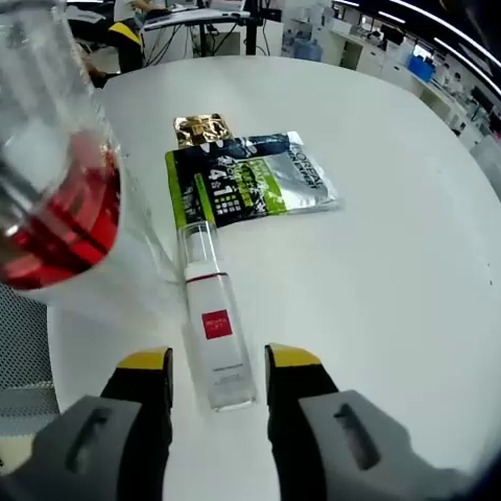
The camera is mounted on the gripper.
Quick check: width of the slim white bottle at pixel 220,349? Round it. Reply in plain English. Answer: Maybe 3 centimetres.
